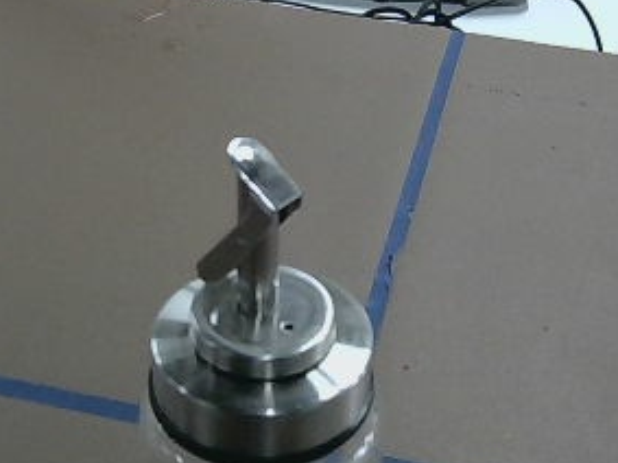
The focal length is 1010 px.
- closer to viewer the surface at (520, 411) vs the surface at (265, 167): The surface at (265, 167)
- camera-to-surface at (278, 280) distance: 228 mm
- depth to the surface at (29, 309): 473 mm
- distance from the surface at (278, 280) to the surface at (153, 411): 41 mm
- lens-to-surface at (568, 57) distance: 698 mm
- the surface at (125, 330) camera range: 464 mm
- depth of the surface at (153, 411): 231 mm
